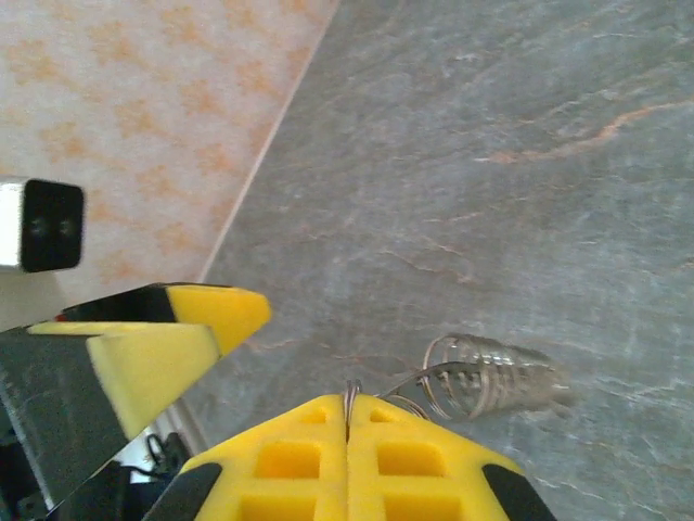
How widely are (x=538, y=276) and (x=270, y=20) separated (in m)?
0.58

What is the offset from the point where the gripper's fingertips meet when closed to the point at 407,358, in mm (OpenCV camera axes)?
(44, 45, 243)

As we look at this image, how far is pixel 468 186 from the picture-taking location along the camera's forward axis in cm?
34.8

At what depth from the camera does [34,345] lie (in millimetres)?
136

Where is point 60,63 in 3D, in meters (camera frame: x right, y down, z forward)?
(-0.363, -0.241, 0.523)

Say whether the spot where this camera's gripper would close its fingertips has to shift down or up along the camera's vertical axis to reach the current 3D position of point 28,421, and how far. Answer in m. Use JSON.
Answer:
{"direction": "down", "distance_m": 0.020}

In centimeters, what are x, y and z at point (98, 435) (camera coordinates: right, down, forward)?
(-8.5, 6.0, 14.1)

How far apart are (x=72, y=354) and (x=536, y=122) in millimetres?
328

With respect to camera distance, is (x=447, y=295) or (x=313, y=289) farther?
(x=313, y=289)

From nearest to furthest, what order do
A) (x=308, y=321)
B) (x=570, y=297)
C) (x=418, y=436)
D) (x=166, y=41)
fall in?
(x=418, y=436)
(x=570, y=297)
(x=308, y=321)
(x=166, y=41)

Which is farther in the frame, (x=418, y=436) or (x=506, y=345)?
(x=506, y=345)

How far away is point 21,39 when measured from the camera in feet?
1.63

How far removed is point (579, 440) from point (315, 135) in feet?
1.43

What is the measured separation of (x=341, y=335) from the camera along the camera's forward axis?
396mm

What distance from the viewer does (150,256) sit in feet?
2.18

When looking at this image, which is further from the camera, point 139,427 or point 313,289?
point 313,289

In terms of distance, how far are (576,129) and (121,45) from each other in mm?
560

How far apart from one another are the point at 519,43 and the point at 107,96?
0.51 meters

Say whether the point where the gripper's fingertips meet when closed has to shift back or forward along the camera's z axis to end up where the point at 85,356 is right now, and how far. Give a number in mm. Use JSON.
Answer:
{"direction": "forward", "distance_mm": 43}

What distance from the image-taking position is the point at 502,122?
345mm

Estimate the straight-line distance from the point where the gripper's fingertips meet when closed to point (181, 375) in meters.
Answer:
0.09

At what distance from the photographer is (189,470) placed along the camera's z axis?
0.204 ft

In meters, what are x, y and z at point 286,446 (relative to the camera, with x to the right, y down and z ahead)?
(-0.011, 0.032, 0.071)

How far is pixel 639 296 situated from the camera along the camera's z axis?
0.790ft

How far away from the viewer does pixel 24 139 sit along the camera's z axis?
52.8 centimetres

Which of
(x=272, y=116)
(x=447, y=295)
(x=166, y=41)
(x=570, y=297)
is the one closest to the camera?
(x=570, y=297)

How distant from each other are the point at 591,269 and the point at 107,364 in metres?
0.26
